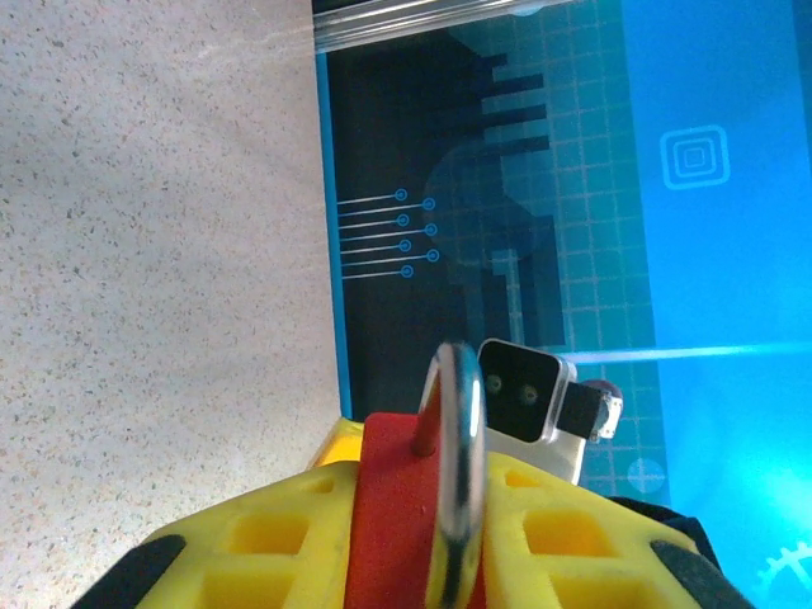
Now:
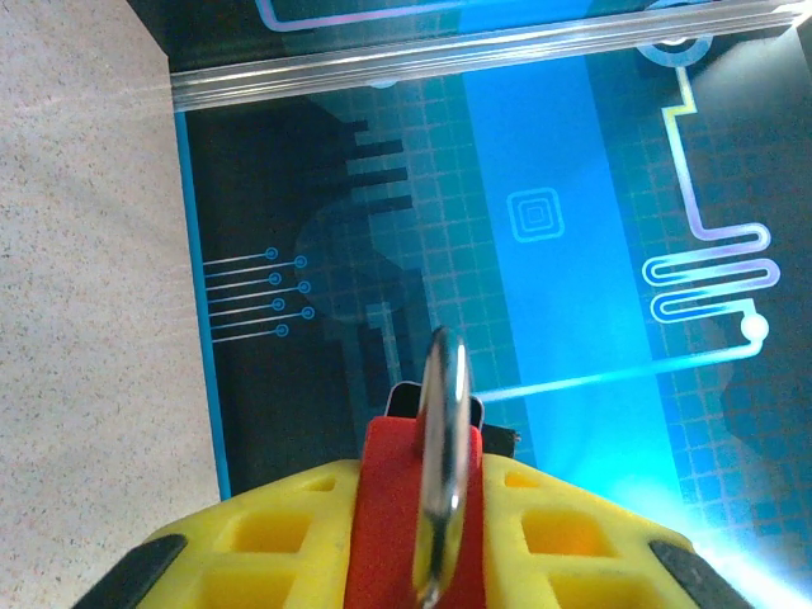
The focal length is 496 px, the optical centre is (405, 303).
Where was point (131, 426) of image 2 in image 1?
[264, 348]
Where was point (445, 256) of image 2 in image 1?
[582, 203]
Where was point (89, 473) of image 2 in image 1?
[228, 384]
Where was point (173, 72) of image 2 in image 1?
[315, 13]
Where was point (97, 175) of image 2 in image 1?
[242, 116]
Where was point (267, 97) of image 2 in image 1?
[406, 32]
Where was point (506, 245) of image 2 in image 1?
[654, 192]
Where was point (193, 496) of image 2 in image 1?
[317, 416]
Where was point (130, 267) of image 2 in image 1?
[269, 203]
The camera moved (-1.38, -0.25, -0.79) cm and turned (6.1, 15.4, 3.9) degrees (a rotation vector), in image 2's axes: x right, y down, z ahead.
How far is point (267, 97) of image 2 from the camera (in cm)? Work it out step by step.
Match in image 1: (406, 32)
Lens distortion: small
Without the rotation = (406, 32) rotated by (-6.1, -15.4, -3.9) degrees = (256, 93)
Shift in x = 256 - 267 = -11 px
Pixels from centre = 256 - 405 = -149 px
Depth = (focal length · move right - pixels from centre · move ahead) / shift = (496 · (-1.38) - (-149) · (-0.79)) / (-11) = (-684.48 - 117.71) / (-11) = -802.19 / (-11) = 72.9 cm
